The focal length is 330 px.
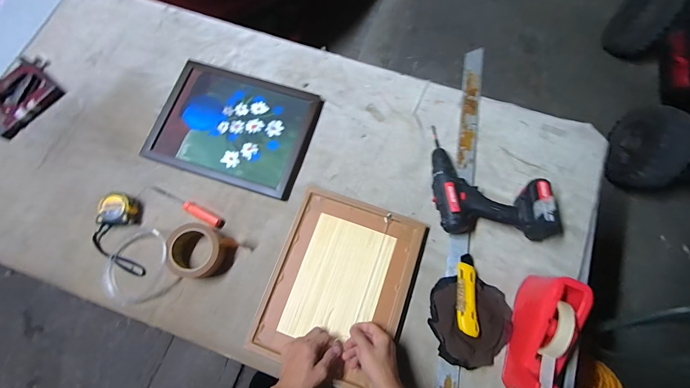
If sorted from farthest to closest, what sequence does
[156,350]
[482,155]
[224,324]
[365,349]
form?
[156,350] → [482,155] → [224,324] → [365,349]

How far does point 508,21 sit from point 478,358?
1633 millimetres

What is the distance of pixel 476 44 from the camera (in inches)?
62.91

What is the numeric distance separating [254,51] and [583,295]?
84.8cm

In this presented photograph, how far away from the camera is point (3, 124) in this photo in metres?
0.724

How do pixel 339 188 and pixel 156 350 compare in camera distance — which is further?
pixel 156 350

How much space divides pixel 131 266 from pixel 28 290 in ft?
3.597

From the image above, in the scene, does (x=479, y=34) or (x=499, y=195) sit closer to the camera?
(x=499, y=195)

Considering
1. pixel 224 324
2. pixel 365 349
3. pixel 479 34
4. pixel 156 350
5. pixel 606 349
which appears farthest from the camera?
pixel 479 34

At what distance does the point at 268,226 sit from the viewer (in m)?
0.675

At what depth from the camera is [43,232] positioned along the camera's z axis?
682mm

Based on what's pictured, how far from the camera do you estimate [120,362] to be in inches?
49.89

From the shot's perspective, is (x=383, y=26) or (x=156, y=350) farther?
(x=383, y=26)

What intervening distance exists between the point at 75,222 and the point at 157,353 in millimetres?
829

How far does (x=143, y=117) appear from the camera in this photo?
0.730 metres

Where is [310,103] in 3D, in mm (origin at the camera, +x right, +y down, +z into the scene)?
(-78, -205, 741)

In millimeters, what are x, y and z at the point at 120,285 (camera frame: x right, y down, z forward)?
(-440, 180, 635)

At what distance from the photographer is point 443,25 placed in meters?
1.706

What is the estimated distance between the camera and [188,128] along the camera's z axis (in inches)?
28.76

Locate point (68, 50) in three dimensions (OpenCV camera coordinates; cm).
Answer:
(-69.1, -35.9, 80.7)

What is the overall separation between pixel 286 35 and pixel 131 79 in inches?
29.97

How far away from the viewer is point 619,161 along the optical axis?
1362mm

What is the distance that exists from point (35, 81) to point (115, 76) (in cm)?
16.2
